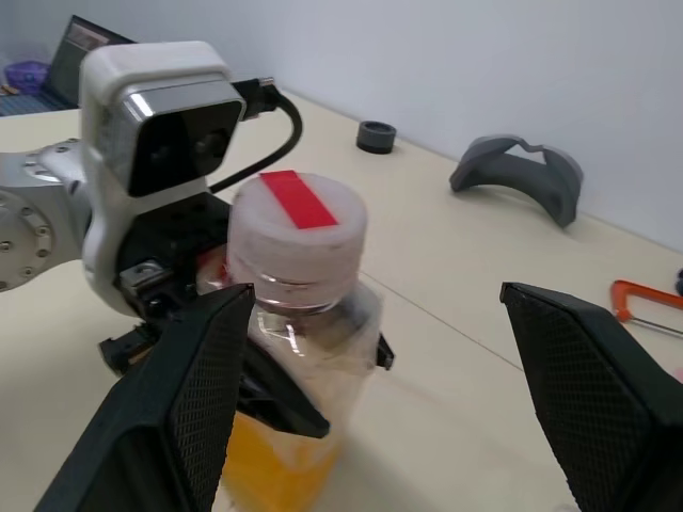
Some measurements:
1. Please report the distance between the lens and the spot at column 328, row 203. In mm, please.
The depth is 125 millimeters.
2. Please report the distance between the lens and the spot at column 16, row 211. In mm, please.
The depth is 188 millimeters.
3. Please report the distance between the lens and the spot at column 42, row 89. In mm, please.
The depth is 1149 millimeters.
4. Please report the distance between the lens and the spot at column 143, row 373. In mm, please.
The depth is 63 millimeters.
5. Please report the distance between the lens and the spot at column 304, row 193. In mm, please.
The depth is 128 millimeters.
